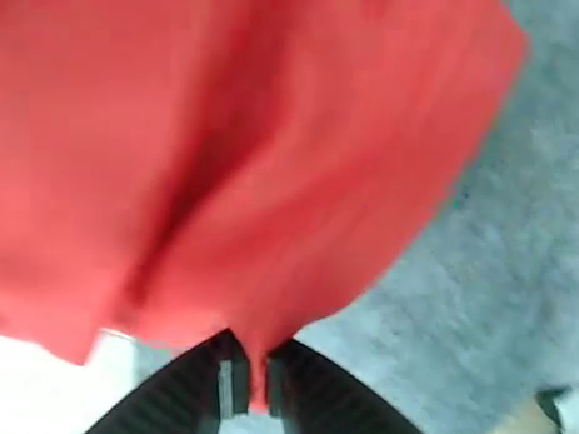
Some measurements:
Q: What's the depth to the red shirt at pixel <203, 138>?
A: about 0.132m
Q: What's the depth to pixel <313, 344>?
A: about 0.172m
Q: What's the depth to pixel <184, 325>?
A: about 0.138m
